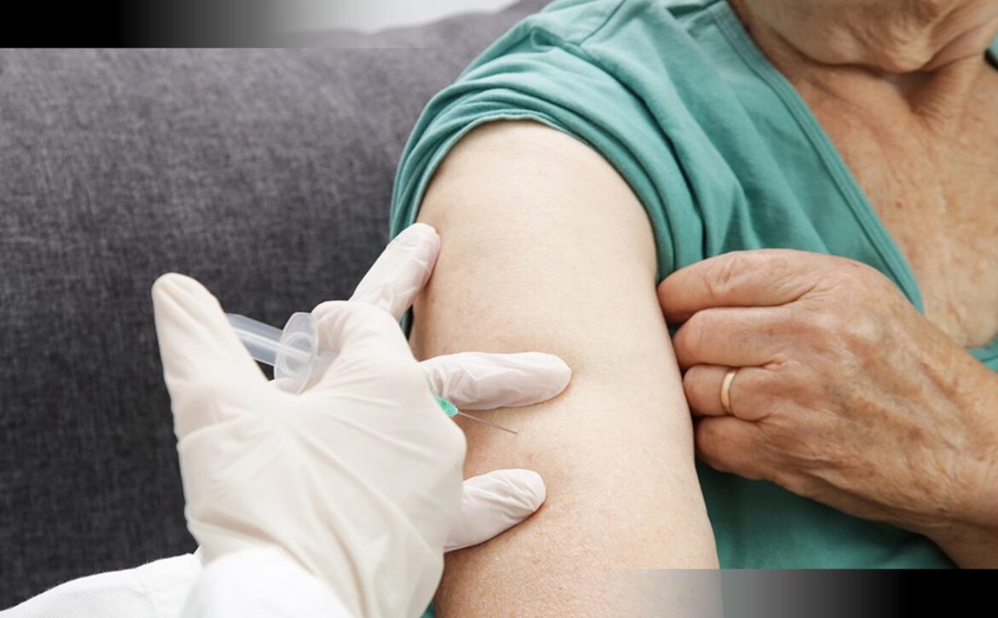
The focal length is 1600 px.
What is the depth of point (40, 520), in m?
0.833
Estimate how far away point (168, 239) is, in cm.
85.0
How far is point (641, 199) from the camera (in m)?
0.679
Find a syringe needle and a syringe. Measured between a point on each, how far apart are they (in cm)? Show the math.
Syringe needle: pixel (486, 423), depth ≈ 62.2 cm
Syringe: pixel (301, 355), depth ≈ 58.7 cm
Offset across the image ≈ 7.3 cm
Depth offset = 62.2 - 58.7 = 3.5 cm
Total distance = √(offset across the image² + depth offset²) = √(7.3² + 3.5²) = 8.1 cm
